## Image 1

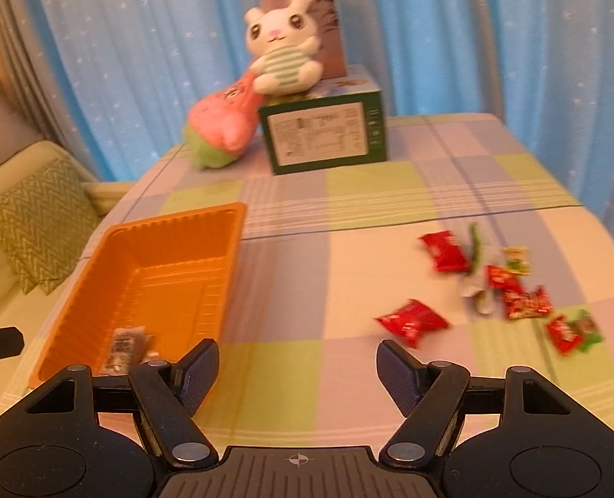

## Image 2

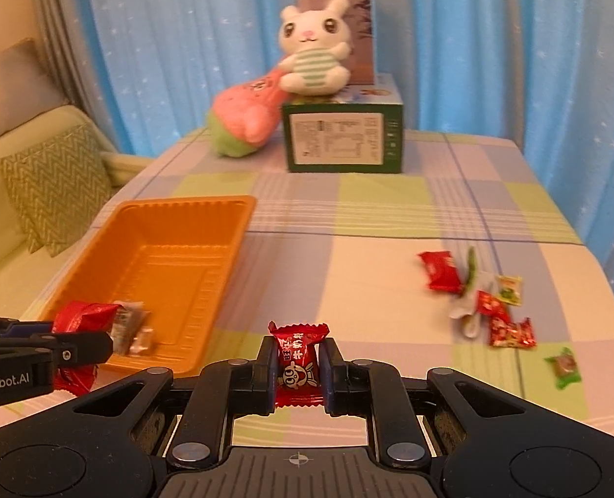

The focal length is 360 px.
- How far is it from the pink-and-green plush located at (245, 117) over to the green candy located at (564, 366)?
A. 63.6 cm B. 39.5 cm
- A
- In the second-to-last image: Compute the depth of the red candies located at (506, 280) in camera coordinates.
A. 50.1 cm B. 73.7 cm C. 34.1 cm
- C
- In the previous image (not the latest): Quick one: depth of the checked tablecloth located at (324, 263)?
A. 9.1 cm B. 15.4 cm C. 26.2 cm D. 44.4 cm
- D
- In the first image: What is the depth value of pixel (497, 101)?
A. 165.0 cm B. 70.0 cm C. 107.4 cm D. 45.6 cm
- B
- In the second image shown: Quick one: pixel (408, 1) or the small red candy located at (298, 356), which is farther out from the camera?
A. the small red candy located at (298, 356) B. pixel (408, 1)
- B
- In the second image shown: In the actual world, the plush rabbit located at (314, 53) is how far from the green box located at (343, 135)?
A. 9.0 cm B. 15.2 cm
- B
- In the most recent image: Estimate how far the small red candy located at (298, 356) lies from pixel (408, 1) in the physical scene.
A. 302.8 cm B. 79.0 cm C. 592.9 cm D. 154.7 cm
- B
